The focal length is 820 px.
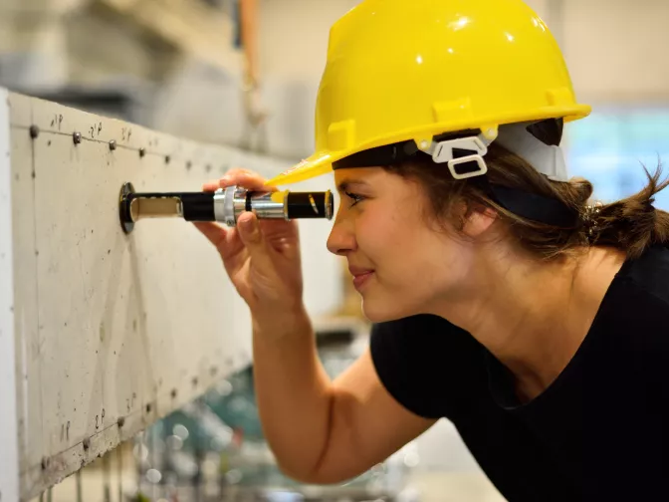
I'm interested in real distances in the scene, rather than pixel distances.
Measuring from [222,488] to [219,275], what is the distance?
2.97 feet

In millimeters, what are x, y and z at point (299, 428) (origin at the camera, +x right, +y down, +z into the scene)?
(-59, 295, 1359)

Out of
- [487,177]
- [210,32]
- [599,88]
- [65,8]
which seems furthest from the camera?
[599,88]

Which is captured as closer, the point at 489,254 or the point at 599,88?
the point at 489,254

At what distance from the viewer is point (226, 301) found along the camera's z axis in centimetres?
145

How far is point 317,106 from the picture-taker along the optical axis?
1116 millimetres

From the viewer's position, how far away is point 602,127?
5.24 m

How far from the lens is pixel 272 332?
1283 millimetres

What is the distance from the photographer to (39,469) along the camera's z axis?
2.38 feet

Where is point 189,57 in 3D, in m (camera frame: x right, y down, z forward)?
(-0.74, -0.98, 4.15)

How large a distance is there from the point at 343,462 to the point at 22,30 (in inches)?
103

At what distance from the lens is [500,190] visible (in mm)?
1026

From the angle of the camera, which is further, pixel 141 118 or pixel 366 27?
pixel 141 118

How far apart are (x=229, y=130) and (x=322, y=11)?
2926 mm

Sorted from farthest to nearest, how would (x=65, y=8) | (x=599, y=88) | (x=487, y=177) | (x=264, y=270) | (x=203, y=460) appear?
(x=599, y=88), (x=65, y=8), (x=203, y=460), (x=264, y=270), (x=487, y=177)

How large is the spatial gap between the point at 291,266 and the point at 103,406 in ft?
1.39

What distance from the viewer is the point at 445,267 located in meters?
1.04

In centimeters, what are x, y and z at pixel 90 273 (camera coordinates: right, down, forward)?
(-26, 2, 87)

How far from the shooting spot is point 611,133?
523cm

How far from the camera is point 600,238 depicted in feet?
3.61

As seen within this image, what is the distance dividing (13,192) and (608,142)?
5020 millimetres

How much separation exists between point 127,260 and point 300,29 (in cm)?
438

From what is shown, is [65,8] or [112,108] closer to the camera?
[112,108]
